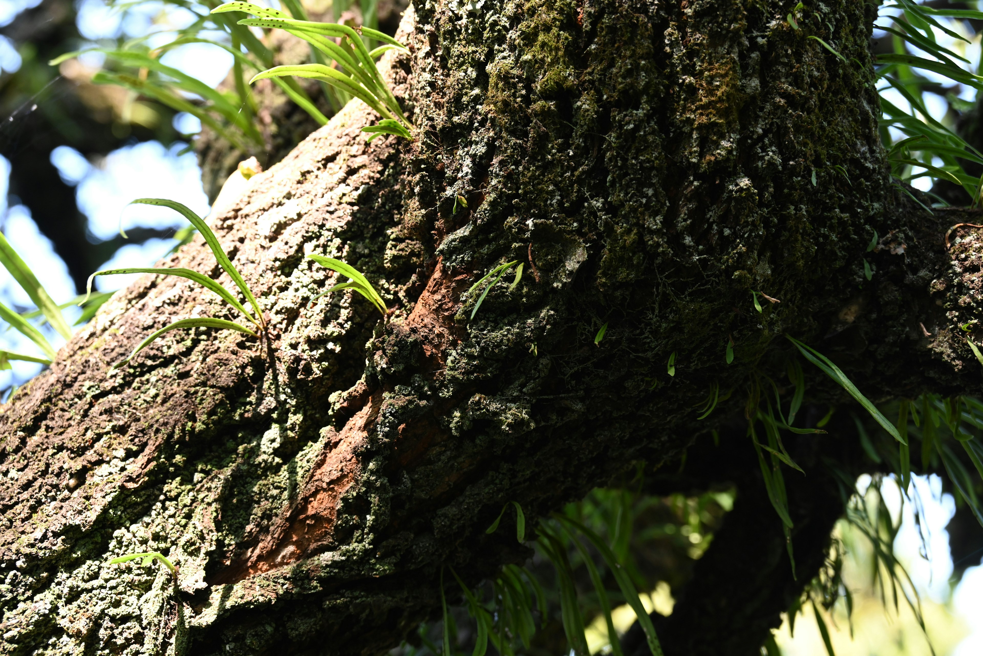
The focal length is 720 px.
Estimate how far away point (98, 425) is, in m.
0.54
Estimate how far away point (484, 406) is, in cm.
48.4
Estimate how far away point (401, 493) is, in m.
0.50
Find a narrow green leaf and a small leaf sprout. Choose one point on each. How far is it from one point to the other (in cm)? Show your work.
Narrow green leaf: at (181, 274), depth ≈ 51.6 cm
Small leaf sprout: at (196, 278), depth ≈ 51.8 cm
Difference in the image plane ≈ 1.0 cm
Depth difference = 51.8 − 51.6 = 0.2 cm
Distance = √(difference in the image plane² + depth difference²) = √(1.0² + 0.2²) = 1.0 cm
